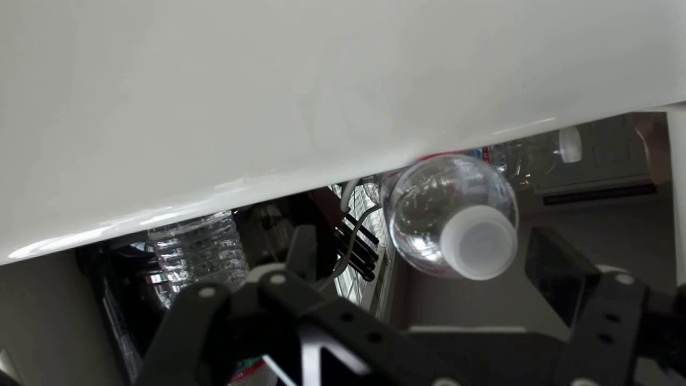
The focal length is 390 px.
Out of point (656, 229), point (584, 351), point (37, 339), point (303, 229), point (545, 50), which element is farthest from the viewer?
point (656, 229)

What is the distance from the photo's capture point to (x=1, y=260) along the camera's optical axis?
25.2cm

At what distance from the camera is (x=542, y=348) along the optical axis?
89mm

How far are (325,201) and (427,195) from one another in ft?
1.832

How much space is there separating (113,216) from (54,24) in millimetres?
104

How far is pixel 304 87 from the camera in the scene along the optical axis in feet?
0.635

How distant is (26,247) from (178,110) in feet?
0.455

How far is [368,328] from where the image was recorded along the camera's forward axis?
87 mm

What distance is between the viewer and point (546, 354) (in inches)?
3.42

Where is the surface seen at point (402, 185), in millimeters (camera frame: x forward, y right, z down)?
(201, 29, -4)

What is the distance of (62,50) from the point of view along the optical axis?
206 millimetres

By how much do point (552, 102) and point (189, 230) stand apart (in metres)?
0.244

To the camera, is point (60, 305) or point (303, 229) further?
point (60, 305)

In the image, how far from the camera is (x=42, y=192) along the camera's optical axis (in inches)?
8.95

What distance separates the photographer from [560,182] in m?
2.625

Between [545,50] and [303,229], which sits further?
[545,50]

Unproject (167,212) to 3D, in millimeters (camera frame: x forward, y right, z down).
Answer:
(223, -101, 11)
